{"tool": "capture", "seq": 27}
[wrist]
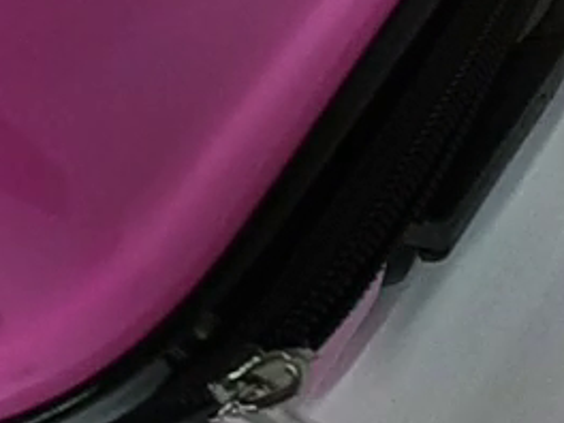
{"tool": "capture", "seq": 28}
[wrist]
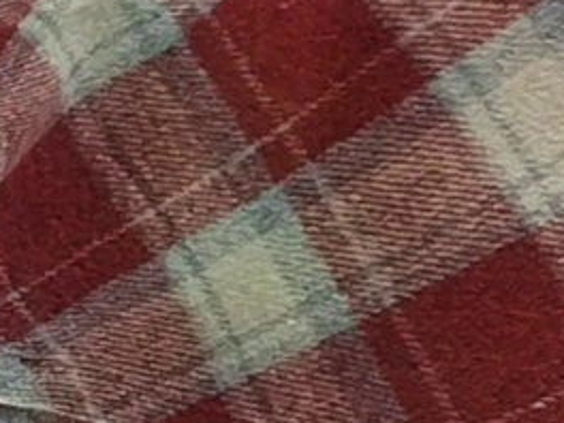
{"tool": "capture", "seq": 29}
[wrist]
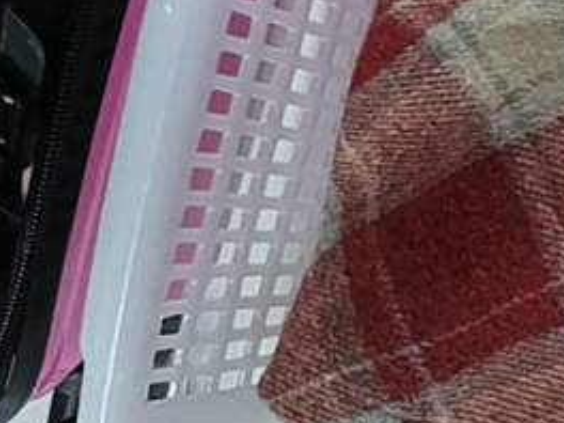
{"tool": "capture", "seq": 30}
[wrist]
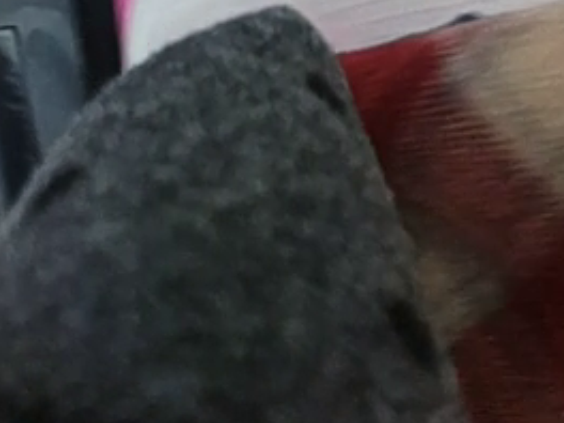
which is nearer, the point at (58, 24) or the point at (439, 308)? point at (439, 308)
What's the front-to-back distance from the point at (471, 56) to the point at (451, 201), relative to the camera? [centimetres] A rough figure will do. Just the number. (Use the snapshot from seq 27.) 3
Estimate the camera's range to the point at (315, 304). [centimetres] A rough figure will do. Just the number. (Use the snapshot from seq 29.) 20
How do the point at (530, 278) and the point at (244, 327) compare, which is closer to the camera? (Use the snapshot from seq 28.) point at (530, 278)
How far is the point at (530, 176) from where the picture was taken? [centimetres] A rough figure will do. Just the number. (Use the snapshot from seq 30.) 13
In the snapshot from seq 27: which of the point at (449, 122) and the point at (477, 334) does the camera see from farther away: point at (477, 334)
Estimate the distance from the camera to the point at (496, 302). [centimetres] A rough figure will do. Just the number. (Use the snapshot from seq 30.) 18
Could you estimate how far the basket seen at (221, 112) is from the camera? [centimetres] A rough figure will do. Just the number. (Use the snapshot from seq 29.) 19
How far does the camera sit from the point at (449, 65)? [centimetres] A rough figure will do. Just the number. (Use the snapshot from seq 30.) 14
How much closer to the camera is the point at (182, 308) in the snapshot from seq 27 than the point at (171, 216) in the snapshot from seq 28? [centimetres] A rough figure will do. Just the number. 10
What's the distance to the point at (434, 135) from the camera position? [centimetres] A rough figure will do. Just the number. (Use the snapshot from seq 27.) 11
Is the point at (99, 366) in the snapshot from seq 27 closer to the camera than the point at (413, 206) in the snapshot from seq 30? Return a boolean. True
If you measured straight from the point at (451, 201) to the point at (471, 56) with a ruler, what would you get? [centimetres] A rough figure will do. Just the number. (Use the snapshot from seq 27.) 4
